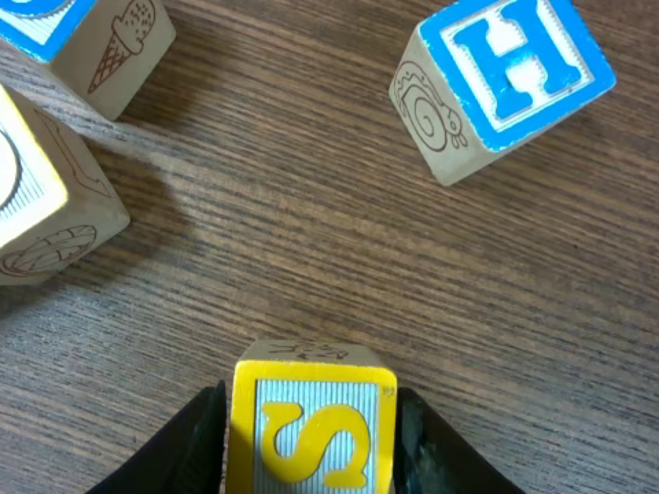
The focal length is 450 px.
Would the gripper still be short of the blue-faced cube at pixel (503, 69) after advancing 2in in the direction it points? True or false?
false
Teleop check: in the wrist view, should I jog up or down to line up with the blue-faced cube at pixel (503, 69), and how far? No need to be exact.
3in up
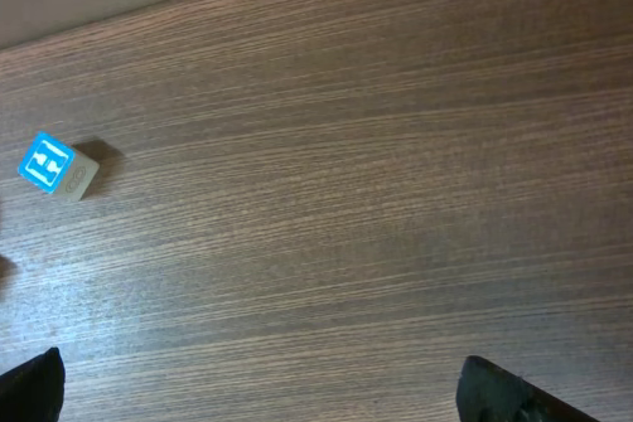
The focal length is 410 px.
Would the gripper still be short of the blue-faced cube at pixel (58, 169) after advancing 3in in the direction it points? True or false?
true
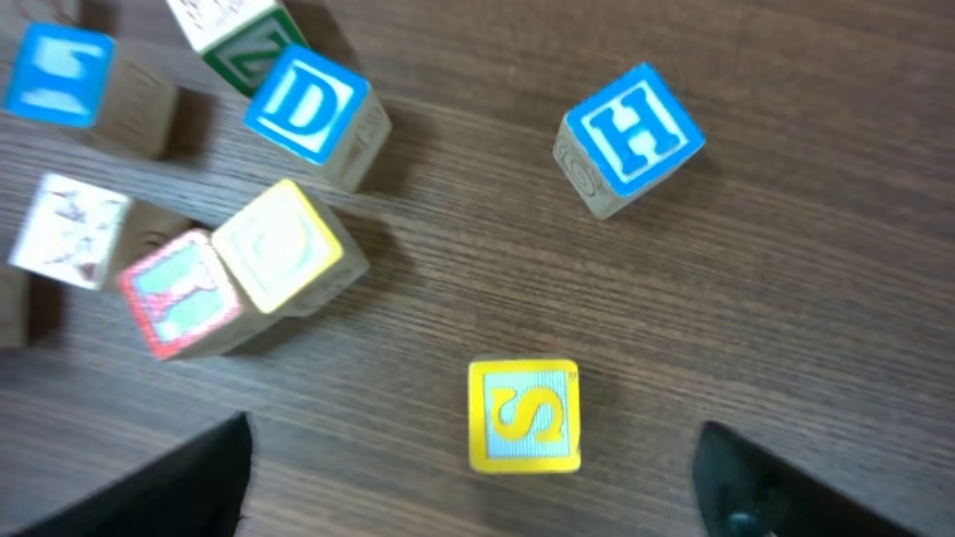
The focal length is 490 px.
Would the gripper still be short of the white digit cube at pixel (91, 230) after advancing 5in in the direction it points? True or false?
false
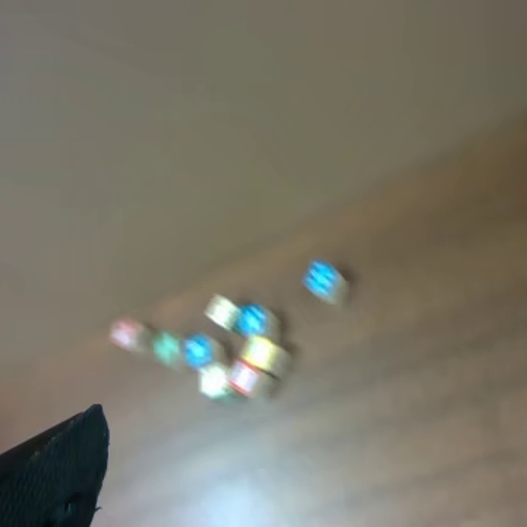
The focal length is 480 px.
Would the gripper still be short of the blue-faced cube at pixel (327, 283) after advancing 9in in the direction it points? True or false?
true
